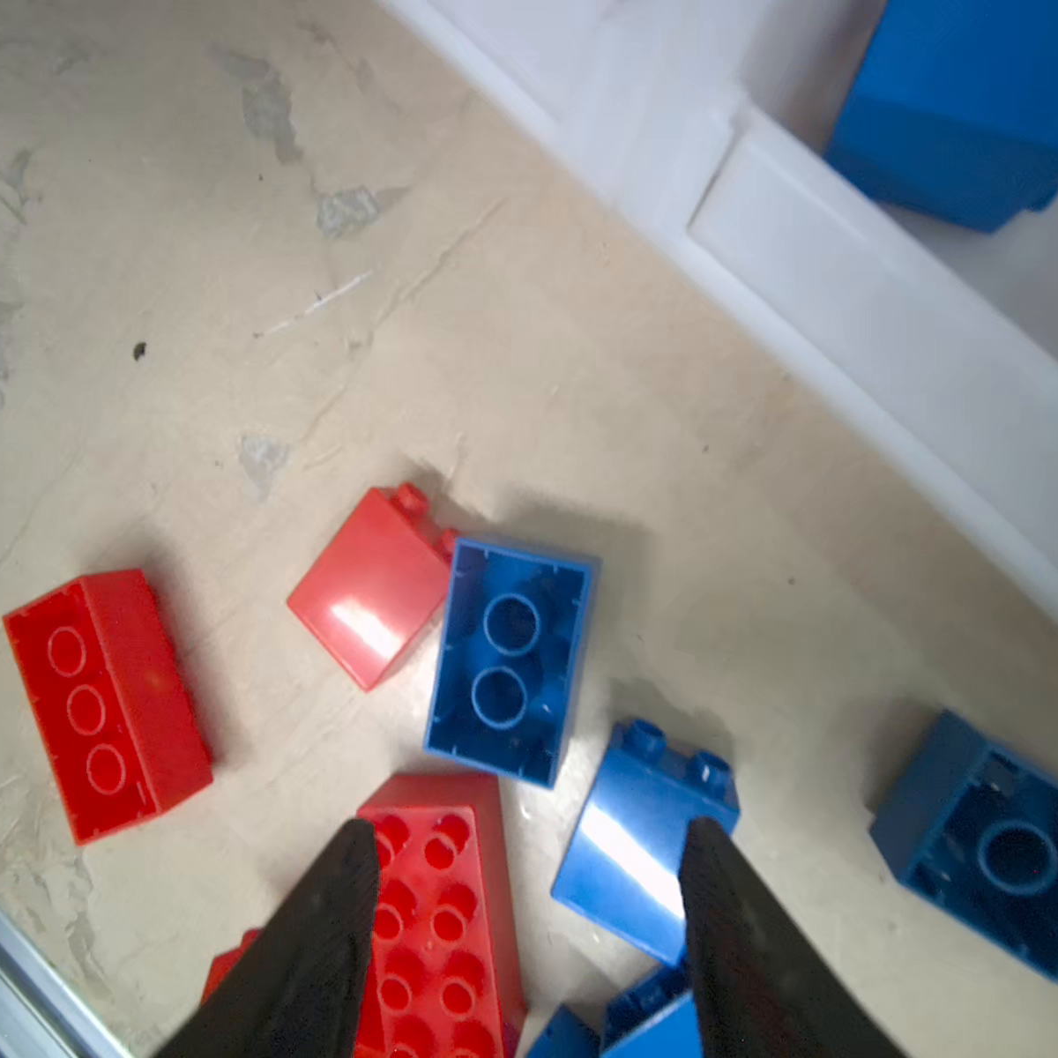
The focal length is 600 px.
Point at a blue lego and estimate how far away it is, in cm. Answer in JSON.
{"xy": [1012, 850], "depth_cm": 11.7}
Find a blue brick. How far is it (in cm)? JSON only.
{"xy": [518, 604], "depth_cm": 14.2}
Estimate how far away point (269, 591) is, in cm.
17.6
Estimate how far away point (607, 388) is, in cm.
15.0
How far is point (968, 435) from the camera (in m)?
0.098
